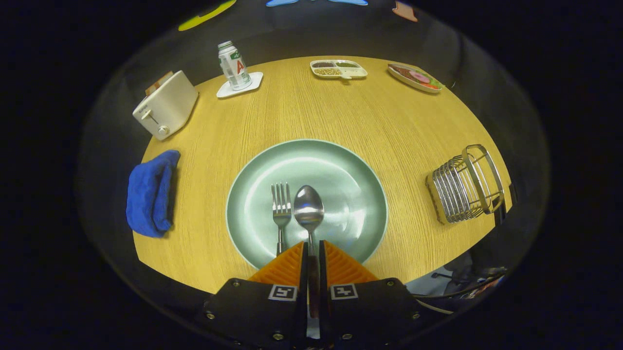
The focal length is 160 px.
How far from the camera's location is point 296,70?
1.209ft

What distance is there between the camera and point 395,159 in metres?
0.227

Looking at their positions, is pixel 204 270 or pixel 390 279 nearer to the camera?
pixel 390 279

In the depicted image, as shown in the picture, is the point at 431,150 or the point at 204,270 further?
the point at 431,150

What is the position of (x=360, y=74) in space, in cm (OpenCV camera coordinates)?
(12.6, -33.8, 33.8)

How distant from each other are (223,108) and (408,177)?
1.407 feet

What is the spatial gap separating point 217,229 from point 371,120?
1.100ft

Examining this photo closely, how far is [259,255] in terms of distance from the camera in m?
0.158

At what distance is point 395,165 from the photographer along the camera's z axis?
22.2 centimetres

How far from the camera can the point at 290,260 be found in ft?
0.359

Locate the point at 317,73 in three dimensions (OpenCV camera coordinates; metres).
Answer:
(0.004, -0.322, 0.331)

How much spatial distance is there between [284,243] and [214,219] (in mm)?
116

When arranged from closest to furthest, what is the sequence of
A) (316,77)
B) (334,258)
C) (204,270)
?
(334,258)
(204,270)
(316,77)

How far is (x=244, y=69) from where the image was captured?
27.8 centimetres

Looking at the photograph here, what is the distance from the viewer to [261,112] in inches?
11.09

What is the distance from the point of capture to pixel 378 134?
0.817 feet

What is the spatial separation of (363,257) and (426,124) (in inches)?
12.89

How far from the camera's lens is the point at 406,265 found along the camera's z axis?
0.155 metres

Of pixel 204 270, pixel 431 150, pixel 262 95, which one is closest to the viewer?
pixel 204 270

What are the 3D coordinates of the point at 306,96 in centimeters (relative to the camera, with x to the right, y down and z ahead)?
(-2.1, -20.4, 30.1)

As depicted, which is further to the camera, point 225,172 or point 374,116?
point 374,116

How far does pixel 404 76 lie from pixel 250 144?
0.510m

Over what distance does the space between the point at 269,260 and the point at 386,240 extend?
15.0cm
